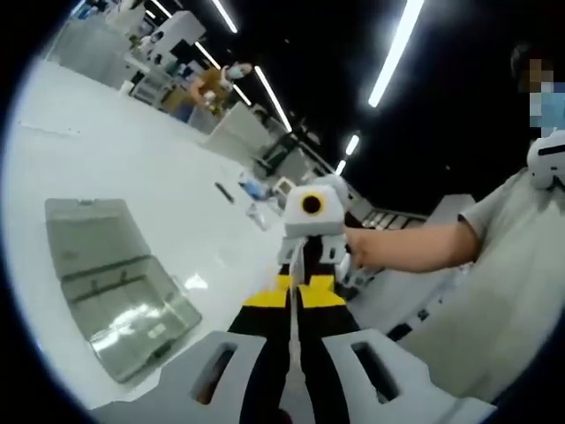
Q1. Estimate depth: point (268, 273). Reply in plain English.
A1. In this image, the depth of point (268, 273) is roughly 53.1 cm.

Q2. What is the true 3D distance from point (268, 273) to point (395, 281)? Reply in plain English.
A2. Taking depth into account, point (268, 273) and point (395, 281) are 228.3 cm apart.

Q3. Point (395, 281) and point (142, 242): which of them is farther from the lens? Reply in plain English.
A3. As for point (395, 281) and point (142, 242), the farther away is point (395, 281).

